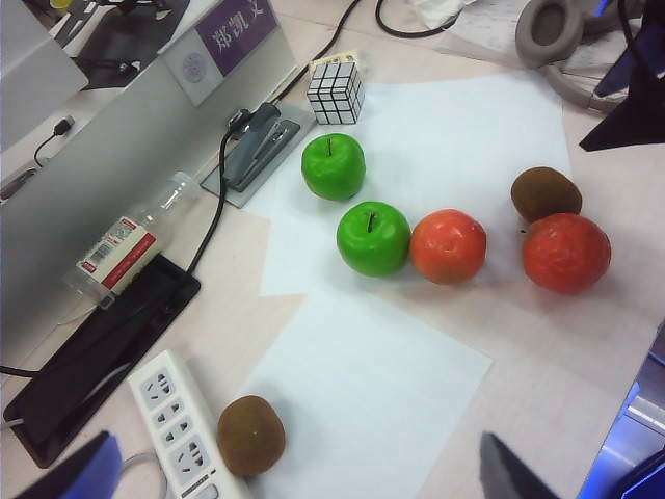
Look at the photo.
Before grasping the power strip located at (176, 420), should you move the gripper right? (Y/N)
N
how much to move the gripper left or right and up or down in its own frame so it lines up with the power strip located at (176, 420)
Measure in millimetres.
159 millimetres left; 300 millimetres down
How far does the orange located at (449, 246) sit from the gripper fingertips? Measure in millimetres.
376 millimetres
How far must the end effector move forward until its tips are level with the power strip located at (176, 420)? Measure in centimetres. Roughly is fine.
27 centimetres
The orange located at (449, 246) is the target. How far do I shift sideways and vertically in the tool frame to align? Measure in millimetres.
109 millimetres right; 136 millimetres down
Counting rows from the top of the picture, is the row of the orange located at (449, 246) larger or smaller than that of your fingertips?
smaller
